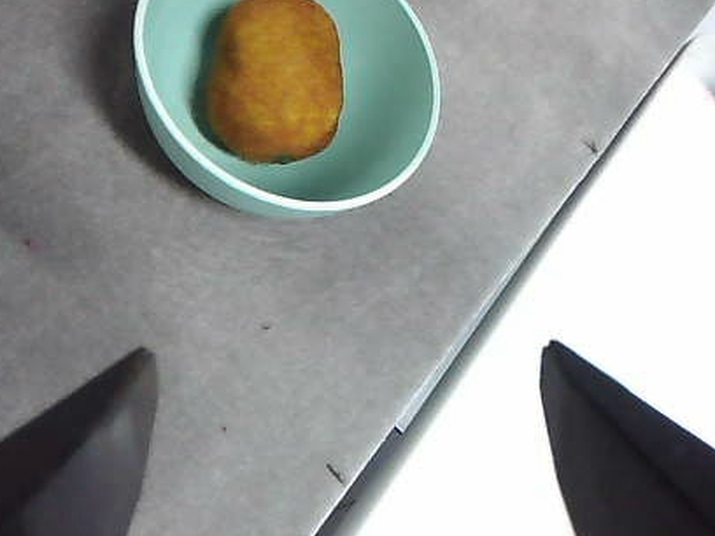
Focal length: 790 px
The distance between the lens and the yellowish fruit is 30 centimeters.
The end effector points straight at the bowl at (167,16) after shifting 7 centimeters to the left and 2 centimeters up.
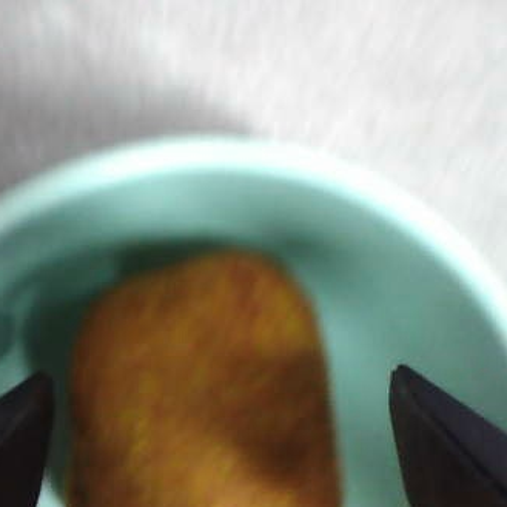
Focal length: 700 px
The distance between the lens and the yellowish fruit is 12 centimeters.
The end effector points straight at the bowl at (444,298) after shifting 4 centimeters to the right and 1 centimeter up.
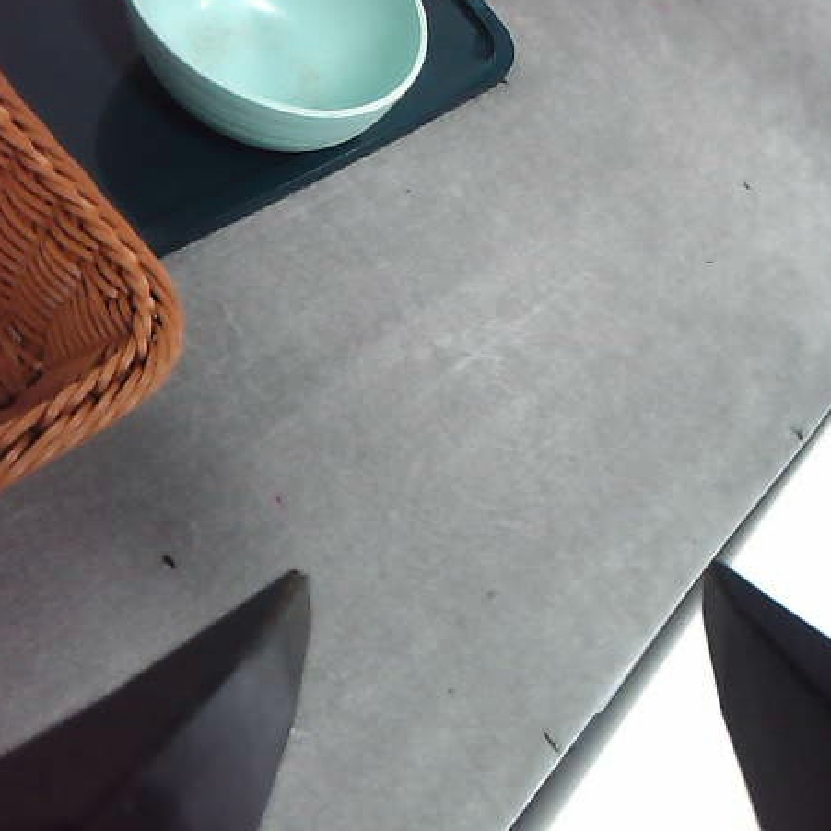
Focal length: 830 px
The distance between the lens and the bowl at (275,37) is 39 centimeters.
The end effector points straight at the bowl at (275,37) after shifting 11 centimeters to the left and 9 centimeters up.
